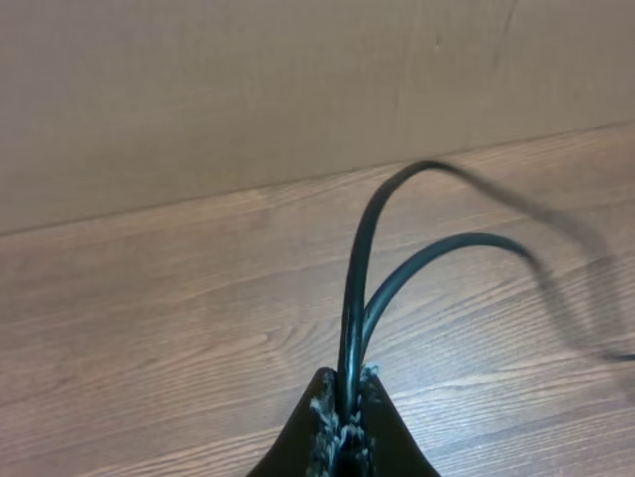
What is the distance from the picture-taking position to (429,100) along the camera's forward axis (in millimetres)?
649

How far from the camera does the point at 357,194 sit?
0.725m

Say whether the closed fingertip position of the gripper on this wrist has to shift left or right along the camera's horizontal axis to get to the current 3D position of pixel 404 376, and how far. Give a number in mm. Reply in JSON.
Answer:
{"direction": "right", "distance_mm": 109}

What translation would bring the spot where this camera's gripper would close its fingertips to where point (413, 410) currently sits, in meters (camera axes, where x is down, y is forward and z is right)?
(0.186, 0.446, 0.116)

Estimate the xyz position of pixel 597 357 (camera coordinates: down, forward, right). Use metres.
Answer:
(0.163, 0.557, 0.385)

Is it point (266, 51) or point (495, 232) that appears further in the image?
point (495, 232)

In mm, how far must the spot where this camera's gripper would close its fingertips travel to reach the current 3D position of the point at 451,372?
518

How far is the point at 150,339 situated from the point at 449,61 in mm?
572

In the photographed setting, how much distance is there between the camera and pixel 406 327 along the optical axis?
23.55 inches

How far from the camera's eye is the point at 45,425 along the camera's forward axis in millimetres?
562

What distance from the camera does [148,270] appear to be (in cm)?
67.1

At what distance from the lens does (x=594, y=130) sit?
774mm

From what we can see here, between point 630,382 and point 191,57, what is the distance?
70.0 centimetres

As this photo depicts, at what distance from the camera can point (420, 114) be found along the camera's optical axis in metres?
0.672

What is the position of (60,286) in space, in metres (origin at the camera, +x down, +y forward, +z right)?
(0.071, 0.664, -0.378)

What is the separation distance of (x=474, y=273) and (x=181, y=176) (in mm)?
475

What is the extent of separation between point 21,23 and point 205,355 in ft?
1.410

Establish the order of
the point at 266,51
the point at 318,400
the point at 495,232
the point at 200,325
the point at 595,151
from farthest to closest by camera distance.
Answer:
the point at 595,151 → the point at 495,232 → the point at 200,325 → the point at 266,51 → the point at 318,400

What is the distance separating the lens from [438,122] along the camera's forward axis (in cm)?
69.4

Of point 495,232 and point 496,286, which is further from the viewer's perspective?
point 495,232

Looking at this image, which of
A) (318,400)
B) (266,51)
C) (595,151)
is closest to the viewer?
(318,400)

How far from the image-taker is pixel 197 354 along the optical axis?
23.53 inches

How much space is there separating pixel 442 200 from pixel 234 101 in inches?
14.26

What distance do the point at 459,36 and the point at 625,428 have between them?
1.816ft

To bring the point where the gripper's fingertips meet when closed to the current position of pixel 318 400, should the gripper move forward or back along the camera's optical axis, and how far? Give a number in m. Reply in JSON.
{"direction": "back", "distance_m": 0.020}

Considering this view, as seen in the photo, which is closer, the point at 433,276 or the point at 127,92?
the point at 127,92

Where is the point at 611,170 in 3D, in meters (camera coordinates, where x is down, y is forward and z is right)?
(-0.122, 0.723, 0.526)
